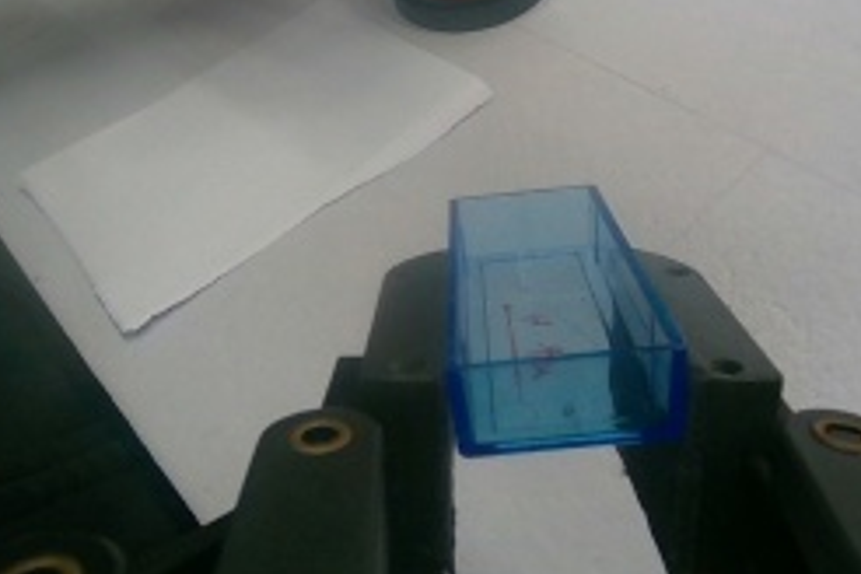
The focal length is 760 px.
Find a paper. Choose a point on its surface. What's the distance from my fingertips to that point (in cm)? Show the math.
Where the fingertips would meet: pixel (527, 330), depth ≈ 11.2 cm
Paper: pixel (176, 190), depth ≈ 27.7 cm
Forward = object depth - fingertip depth = 27.7 - 11.2 = 16.5 cm
Right of the fingertips ≈ -11.5 cm
Down from the fingertips ≈ -3.9 cm
Total distance = √(forward² + right² + down²) = √(16.5² + (-11.5)² + (-3.9)²) = 20.5 cm
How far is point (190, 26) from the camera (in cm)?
34.1
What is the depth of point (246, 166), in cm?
27.9
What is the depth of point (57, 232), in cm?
27.5
